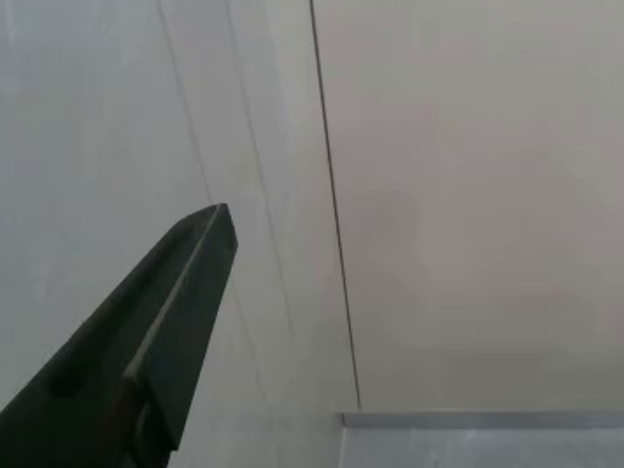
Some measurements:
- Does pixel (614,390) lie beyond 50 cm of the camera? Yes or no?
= yes
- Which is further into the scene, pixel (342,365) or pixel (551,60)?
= pixel (342,365)
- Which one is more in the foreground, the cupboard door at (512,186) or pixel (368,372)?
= cupboard door at (512,186)
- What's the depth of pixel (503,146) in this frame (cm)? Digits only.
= 52.7
